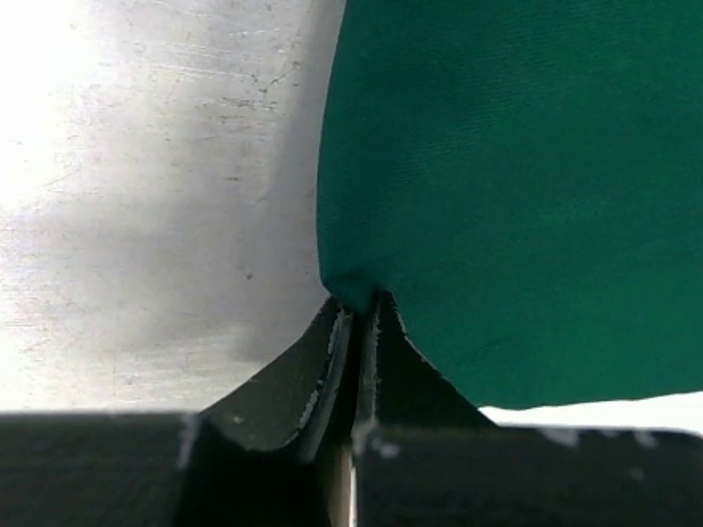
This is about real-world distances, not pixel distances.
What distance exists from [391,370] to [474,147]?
0.236 ft

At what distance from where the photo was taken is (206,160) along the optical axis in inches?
5.53

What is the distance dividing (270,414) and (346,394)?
1.2 centimetres

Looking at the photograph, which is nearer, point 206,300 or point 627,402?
point 206,300

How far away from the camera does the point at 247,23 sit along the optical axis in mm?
130

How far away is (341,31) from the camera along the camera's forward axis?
0.13 meters

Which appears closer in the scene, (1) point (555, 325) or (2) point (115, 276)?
(2) point (115, 276)

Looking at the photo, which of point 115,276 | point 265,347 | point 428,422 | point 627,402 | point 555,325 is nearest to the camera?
point 428,422

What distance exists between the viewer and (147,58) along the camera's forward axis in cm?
12.7

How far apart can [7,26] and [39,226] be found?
0.04m

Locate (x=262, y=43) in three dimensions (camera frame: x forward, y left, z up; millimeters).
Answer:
(133, 19, 47)

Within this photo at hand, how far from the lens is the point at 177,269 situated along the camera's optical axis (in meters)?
0.15

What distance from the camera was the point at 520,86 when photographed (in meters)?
0.14

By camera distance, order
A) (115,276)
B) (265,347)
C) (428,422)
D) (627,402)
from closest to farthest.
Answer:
1. (428,422)
2. (115,276)
3. (265,347)
4. (627,402)

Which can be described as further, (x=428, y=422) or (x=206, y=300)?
(x=206, y=300)

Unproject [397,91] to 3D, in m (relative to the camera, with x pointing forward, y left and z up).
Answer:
(0.136, -0.010, 0.038)

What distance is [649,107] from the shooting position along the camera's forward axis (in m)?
0.15

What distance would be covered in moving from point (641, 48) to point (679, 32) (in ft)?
0.04

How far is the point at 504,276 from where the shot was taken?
0.565 ft

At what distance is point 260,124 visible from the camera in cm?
14.0

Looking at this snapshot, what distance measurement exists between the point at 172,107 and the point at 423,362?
0.08m

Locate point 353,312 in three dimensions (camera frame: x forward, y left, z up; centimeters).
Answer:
(12.7, 0.0, -1.0)
